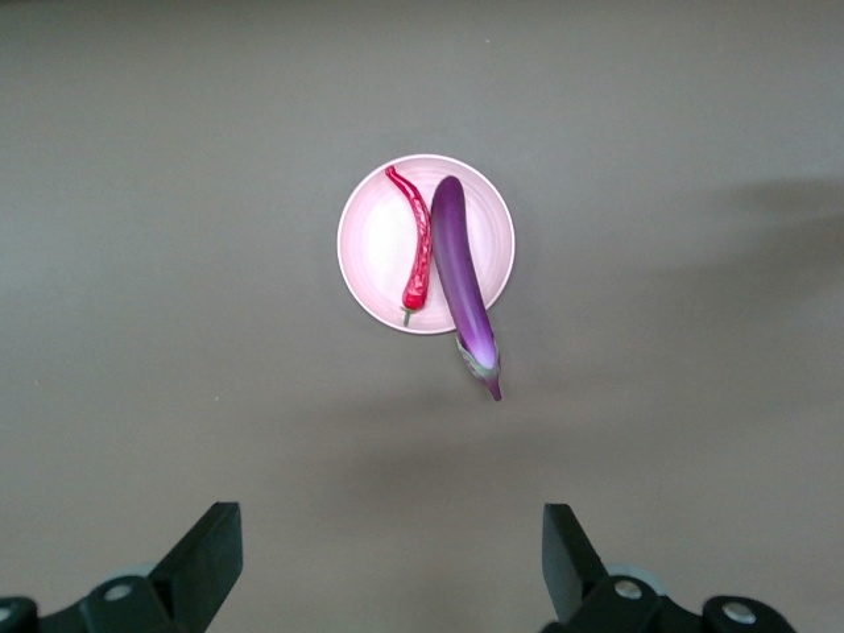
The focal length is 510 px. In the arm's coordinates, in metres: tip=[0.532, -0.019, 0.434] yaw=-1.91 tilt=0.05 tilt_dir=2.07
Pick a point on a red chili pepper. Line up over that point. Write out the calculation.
Red chili pepper: pixel (414, 296)
Where the gripper would land: (430, 330)
Error right in the image ≈ -0.016 m
Error up in the image ≈ 0.040 m
Image right, in the arm's axes = (cos(yaw), sin(yaw)) = (cos(-1.91), sin(-1.91)) = (-0.333, -0.943)
Image up, in the arm's axes = (-sin(yaw), cos(yaw)) = (0.943, -0.333)
Move = error right · image right + error up · image up = -0.016 · (-0.333, -0.943) + 0.040 · (0.943, -0.333) = (0.043, 0.002) m
New position = tip + move = (0.532, -0.019) + (0.043, 0.002) = (0.575, -0.017) m
Length of the move = √(0.043² + 0.002²) = 0.043 m
Lined up before moving (within 0.02 m)? 0.043 ≥ 0.02, so no
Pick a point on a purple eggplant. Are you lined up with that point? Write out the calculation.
Purple eggplant: pixel (452, 256)
Where the gripper would land: (430, 330)
Error right in the image ≈ 0.027 m
Error up in the image ≈ 0.084 m
Image right, in the arm's axes = (cos(yaw), sin(yaw)) = (cos(-1.91), sin(-1.91)) = (-0.333, -0.943)
Image up, in the arm's axes = (-sin(yaw), cos(yaw)) = (0.943, -0.333)
Move = error right · image right + error up · image up = 0.027 · (-0.333, -0.943) + 0.084 · (0.943, -0.333) = (0.070, -0.053) m
New position = tip + move = (0.532, -0.019) + (0.070, -0.053) = (0.602, -0.072) m
Length of the move = √(0.070² + (-0.053)²) = 0.088 m
Lined up (within 0.02 m)? 0.088 ≥ 0.02, so no
